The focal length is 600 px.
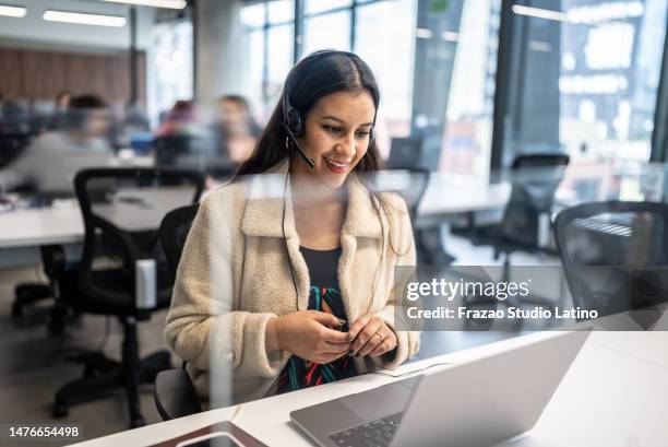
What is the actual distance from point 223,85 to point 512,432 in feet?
5.47

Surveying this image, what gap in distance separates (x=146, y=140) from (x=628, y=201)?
2.37m

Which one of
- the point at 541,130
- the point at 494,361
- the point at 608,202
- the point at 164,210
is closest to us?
the point at 494,361

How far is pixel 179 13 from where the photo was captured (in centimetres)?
134

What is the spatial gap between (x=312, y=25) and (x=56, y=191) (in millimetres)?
1472

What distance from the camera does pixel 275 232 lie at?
3.60 feet

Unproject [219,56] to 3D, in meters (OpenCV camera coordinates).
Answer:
(-0.38, -0.56, 2.04)

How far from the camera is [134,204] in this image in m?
1.79

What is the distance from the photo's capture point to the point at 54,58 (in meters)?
1.58

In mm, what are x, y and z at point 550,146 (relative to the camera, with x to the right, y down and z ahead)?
(1438, -507, 4016)

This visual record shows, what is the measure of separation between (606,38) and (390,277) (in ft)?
7.91

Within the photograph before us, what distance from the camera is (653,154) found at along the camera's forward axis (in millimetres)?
3033

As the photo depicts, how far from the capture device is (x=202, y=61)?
83.5 inches

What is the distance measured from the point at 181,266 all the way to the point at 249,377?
0.23m

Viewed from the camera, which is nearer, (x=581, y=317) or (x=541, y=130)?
(x=581, y=317)

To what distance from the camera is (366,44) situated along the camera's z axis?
1322mm

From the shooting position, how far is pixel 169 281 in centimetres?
114

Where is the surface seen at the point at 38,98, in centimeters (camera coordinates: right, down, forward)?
(-111, -47, 227)

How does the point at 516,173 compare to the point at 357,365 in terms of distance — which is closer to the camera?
the point at 357,365

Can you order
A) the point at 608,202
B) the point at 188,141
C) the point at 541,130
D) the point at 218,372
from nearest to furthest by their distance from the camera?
1. the point at 218,372
2. the point at 608,202
3. the point at 188,141
4. the point at 541,130

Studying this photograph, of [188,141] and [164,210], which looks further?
[188,141]

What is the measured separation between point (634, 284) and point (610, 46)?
2033mm

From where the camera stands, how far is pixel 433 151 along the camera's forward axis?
4199 millimetres
